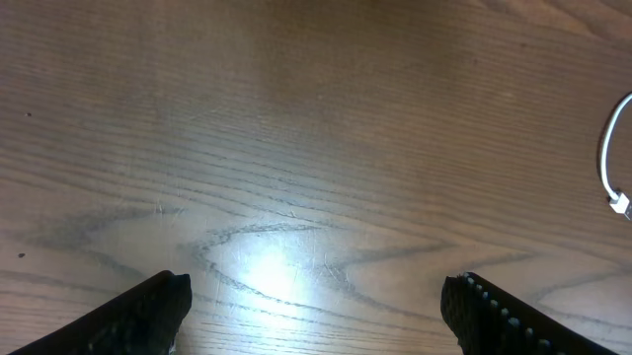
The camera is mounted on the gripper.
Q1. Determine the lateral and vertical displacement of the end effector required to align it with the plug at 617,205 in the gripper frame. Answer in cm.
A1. 26.6 centimetres right and 7.4 centimetres down

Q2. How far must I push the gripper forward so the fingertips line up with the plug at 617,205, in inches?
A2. about 6.8 inches

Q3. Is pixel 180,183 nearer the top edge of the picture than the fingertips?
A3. yes

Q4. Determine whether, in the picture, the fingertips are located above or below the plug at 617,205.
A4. below

